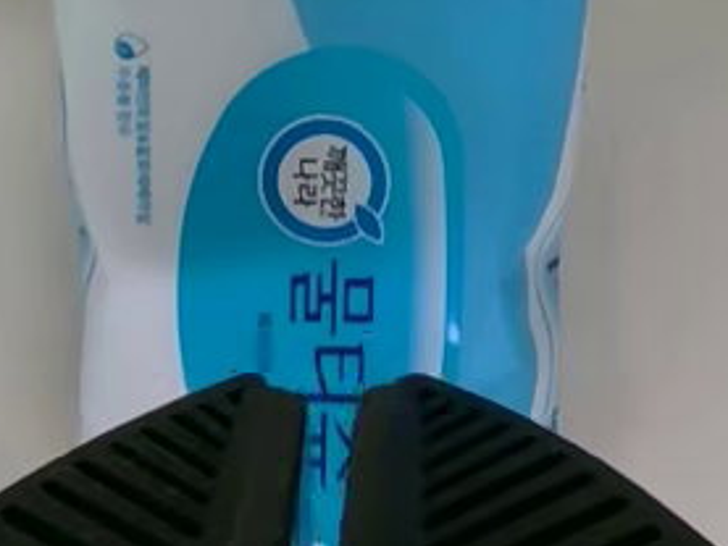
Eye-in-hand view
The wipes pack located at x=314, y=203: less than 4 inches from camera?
No.
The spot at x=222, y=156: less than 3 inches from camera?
No.
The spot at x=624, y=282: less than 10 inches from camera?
Yes.
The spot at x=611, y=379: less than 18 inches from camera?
Yes.
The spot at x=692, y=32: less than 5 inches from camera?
No.
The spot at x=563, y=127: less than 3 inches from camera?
No.
